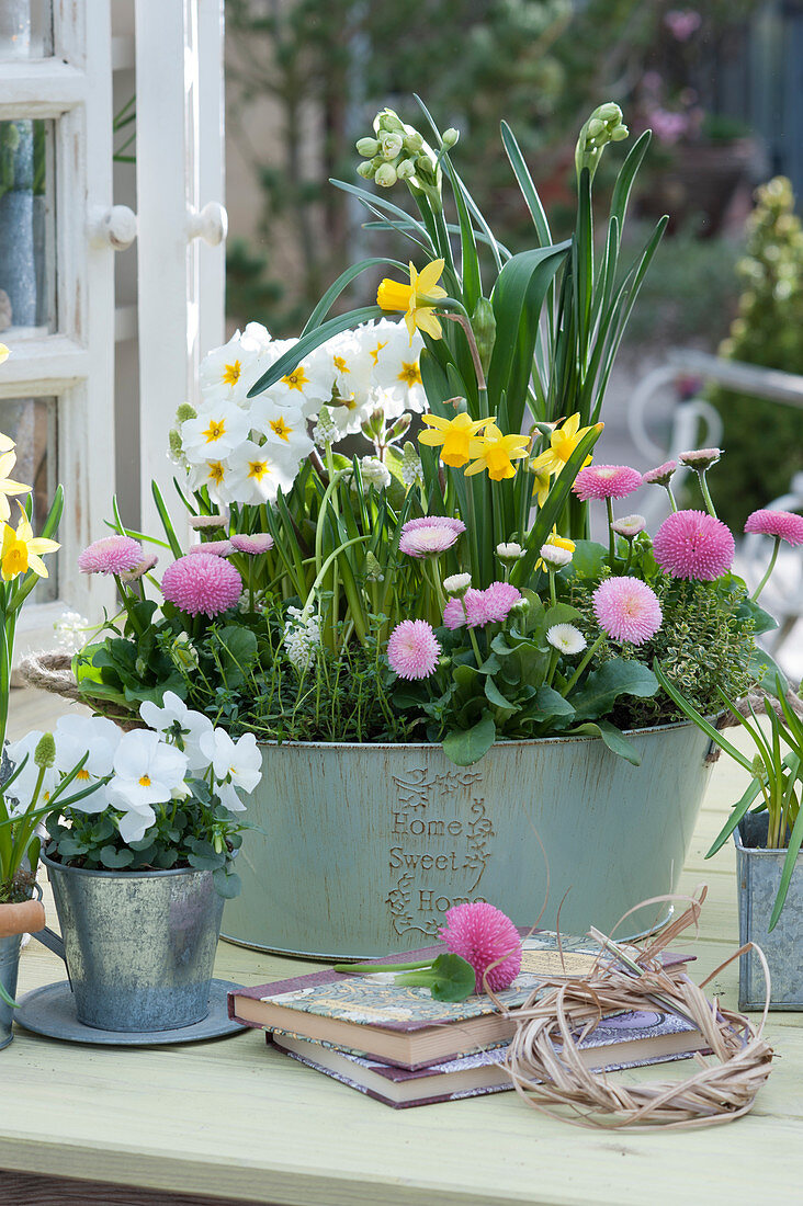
1. Let me know the depth of the stack of book at (439, 1033). Give it in inches. Reply in plain English.
39.5 in or so.
2. Need depth of the galvanized tin planter at (459, 840) from the camera. Give it in inches. Reply in plain English.
Around 45.3 in.
3. Is the separation between the raffia straw wreath at (626, 991) and the camera under 20 in? Write 1 for yes and 0 for no.
0
4. What's the range from the camera to the zinc saucer tray at (68, 1027)? Give it in inches. Reply in plain English.
The camera is 42.3 in from the zinc saucer tray at (68, 1027).
5. Pick the farther one: the cut pink daisy blossom at (484, 943) or pixel (282, 653). Reply in plain English.
pixel (282, 653)
6. the depth at the hardcover book with patterned cover at (406, 1005)? Give it in inches. Reply in plain English.
That's 40.4 in.
